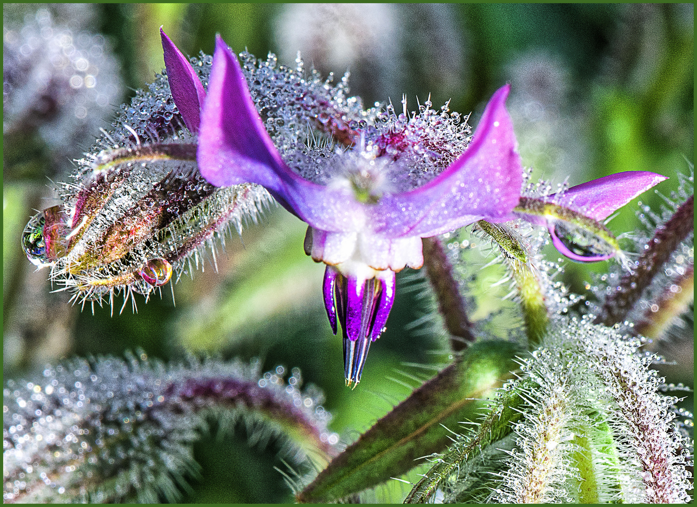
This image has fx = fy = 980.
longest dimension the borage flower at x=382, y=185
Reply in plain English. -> Around 2.3 cm, longest side.
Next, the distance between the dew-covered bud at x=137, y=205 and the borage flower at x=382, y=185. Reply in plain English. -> About 1.4 cm.
